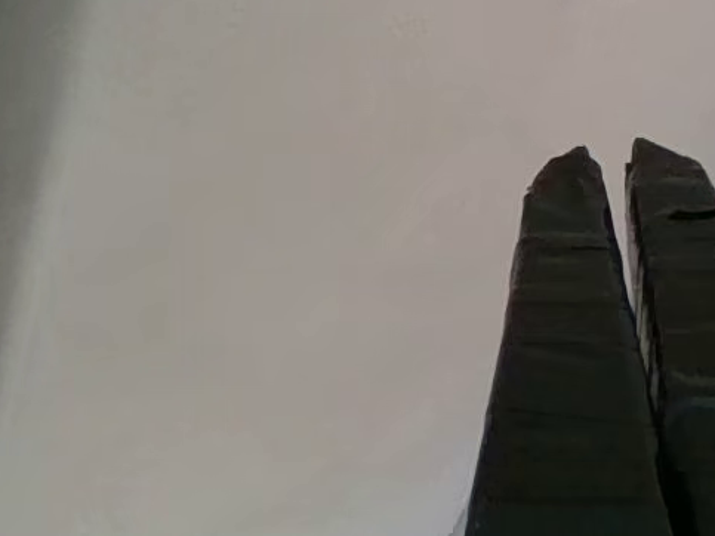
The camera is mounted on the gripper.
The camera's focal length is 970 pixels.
Query: Roughly how far is the spot at pixel x=364, y=495 from the spot at pixel x=313, y=236 in the actual scene? Measure in mm.
Result: 165mm.
Query: Depth-wise, the spot at pixel x=348, y=372 or the spot at pixel x=378, y=521: which comes first?
Result: The spot at pixel x=348, y=372.
Query: What's the camera's distance to the spot at pixel x=313, y=236? Measure in mm.
Result: 279mm.
Query: What is the distance between the spot at pixel x=437, y=379 and the spot at pixel x=348, y=372, measured point to point? Measure in mm.
Result: 67mm.
